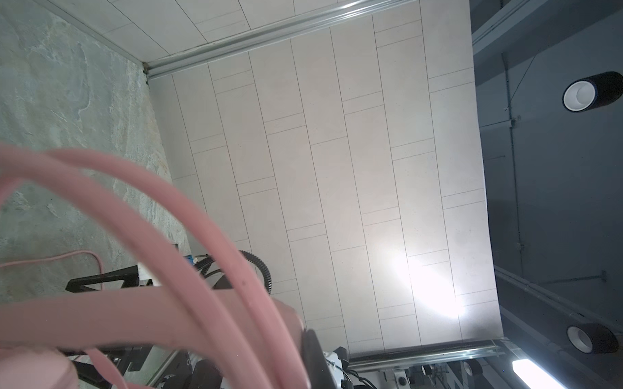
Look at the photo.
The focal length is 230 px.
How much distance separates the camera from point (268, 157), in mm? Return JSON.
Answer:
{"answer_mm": 742}
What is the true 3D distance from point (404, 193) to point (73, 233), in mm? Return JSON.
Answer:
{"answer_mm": 807}
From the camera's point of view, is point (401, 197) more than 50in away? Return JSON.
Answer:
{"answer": false}
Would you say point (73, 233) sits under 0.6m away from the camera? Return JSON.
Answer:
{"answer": true}
